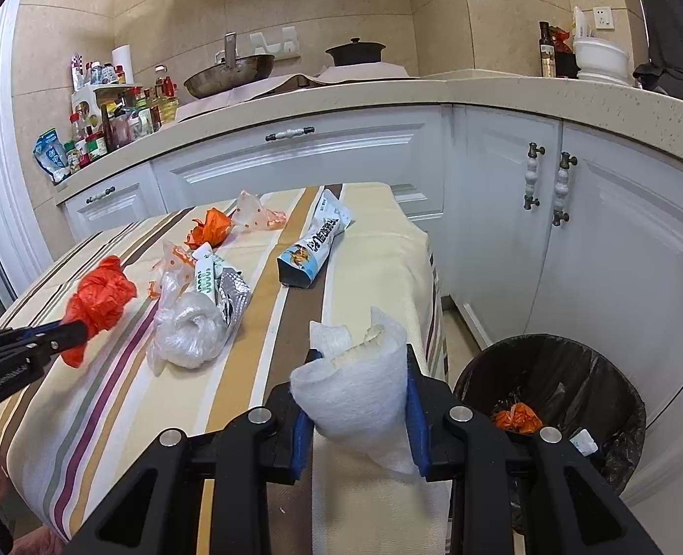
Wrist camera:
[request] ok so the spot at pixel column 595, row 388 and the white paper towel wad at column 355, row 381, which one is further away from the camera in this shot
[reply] the spot at pixel column 595, row 388
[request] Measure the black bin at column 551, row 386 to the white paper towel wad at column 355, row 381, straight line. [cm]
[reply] 42.7 cm
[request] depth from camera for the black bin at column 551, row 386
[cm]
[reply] 34.8 cm
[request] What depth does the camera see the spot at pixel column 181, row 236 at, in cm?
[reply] 39.6 cm
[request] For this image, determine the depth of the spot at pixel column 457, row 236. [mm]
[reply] 838 mm
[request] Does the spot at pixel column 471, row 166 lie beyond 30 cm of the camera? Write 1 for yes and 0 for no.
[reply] 1
